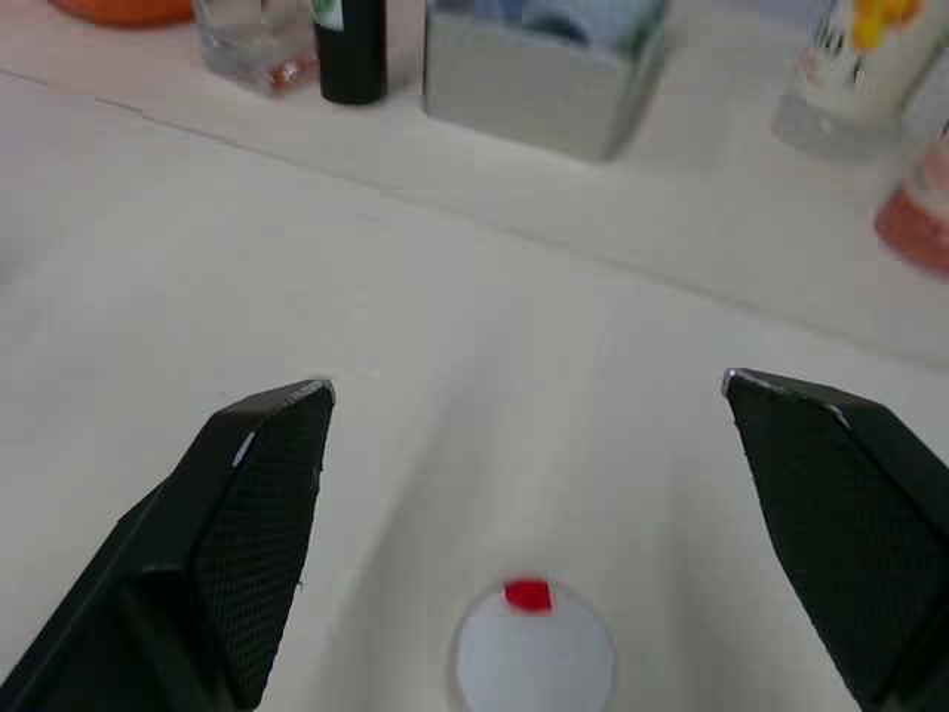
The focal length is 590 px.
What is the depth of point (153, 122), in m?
0.301
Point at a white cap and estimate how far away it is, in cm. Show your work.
Position in the image: (533, 653)
Opposite edges: (452, 644), (613, 644)
Apparent span = 613 − 452 = 161 px
Real span ≈ 3.8 cm
Distance = focal length × real span / apparent span = 590 × 3.8 / 161 = 13.9 cm
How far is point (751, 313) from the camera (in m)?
0.241
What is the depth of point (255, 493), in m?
0.069
